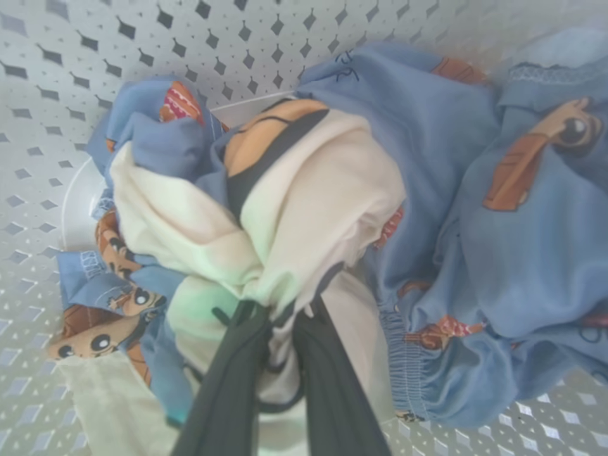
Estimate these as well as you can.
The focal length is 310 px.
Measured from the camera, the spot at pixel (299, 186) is 10.1 centimetres away.
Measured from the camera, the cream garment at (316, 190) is 9.8 centimetres away.
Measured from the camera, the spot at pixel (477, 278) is 11.6 centimetres away.
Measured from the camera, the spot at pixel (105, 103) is 12.6 centimetres away.
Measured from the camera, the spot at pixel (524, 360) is 13.8 centimetres away.
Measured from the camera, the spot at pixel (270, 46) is 13.1 centimetres away.
